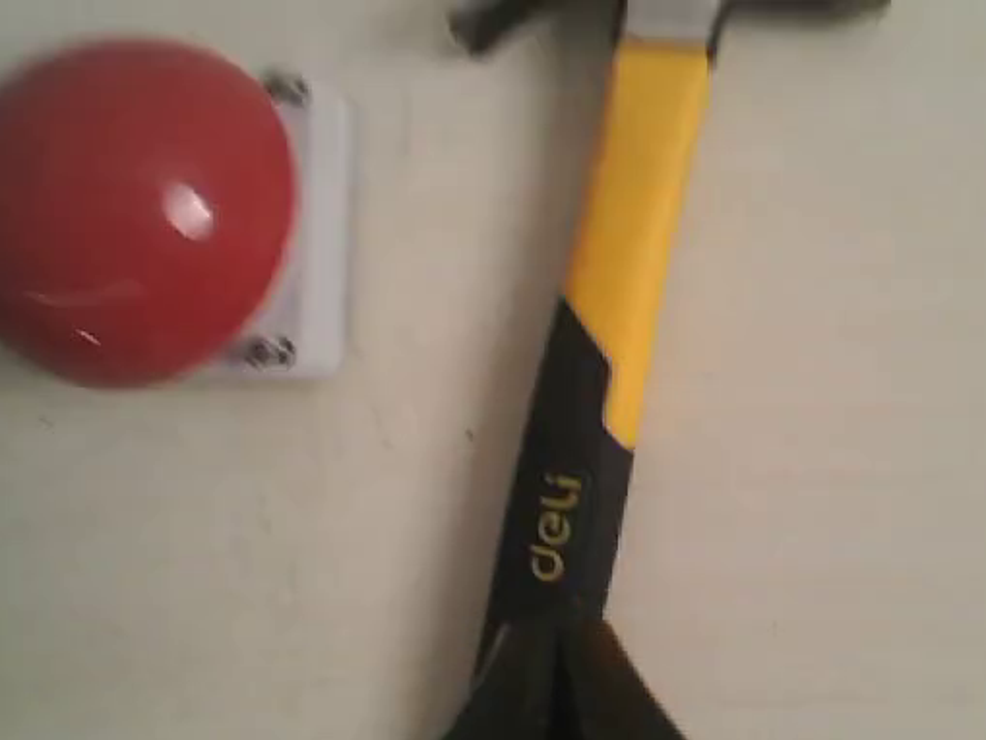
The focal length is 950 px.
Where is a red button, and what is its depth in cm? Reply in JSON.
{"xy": [119, 212], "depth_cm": 22.7}
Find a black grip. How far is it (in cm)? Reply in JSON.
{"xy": [562, 525], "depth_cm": 24.4}
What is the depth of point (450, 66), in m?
0.286
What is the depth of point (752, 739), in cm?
25.9
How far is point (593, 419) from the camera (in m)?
0.244
